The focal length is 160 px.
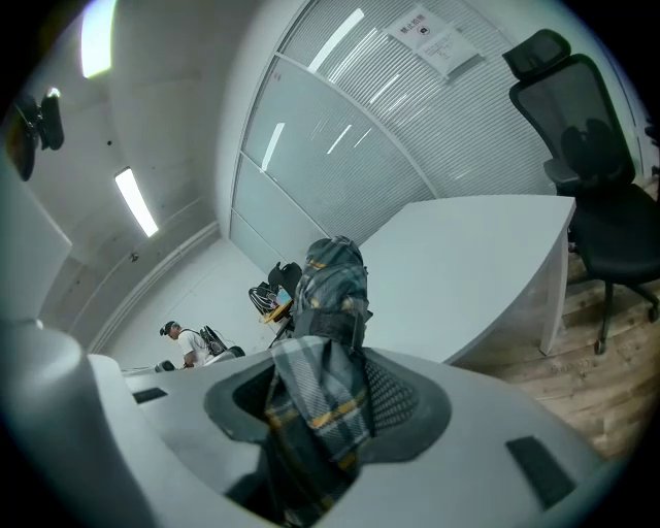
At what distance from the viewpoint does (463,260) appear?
1.053ft

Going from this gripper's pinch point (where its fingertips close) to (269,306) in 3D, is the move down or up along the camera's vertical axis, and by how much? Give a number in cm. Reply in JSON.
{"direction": "down", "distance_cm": 43.8}

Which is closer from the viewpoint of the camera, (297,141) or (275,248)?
(297,141)

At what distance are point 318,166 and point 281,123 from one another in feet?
1.687

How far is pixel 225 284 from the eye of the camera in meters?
2.643

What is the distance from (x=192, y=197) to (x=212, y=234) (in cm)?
94.2

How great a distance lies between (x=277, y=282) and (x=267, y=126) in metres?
1.421

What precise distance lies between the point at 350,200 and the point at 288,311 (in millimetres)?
1426

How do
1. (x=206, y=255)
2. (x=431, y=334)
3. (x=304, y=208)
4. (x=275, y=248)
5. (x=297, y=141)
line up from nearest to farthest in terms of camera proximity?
(x=431, y=334) < (x=297, y=141) < (x=304, y=208) < (x=275, y=248) < (x=206, y=255)

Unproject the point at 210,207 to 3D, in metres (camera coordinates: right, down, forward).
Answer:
(-2.208, -1.089, 2.400)

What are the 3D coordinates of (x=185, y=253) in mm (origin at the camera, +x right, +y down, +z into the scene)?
(-2530, -230, 2158)

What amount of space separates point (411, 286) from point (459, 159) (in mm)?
954

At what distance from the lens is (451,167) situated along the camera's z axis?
746mm

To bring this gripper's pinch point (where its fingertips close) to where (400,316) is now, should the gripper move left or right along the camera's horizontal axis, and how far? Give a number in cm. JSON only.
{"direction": "right", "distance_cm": 18.5}

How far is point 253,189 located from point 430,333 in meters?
2.088

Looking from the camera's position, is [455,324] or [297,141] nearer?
[455,324]

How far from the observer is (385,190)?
1073 mm

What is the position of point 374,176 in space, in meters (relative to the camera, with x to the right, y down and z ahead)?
(0.334, -0.662, 1.041)

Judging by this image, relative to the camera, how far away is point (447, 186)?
83.3cm

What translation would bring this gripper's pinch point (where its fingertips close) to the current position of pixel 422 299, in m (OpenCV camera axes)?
(0.234, 0.029, 0.241)

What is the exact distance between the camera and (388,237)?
32.08 inches

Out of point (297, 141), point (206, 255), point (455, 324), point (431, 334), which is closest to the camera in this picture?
point (455, 324)

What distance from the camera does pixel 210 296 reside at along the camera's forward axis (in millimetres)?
2466

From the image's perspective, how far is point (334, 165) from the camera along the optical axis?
3.653 ft

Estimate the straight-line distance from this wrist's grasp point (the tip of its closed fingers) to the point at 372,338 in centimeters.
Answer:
32.4

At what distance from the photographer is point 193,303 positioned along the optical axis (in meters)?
2.281

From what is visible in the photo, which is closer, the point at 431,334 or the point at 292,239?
the point at 431,334
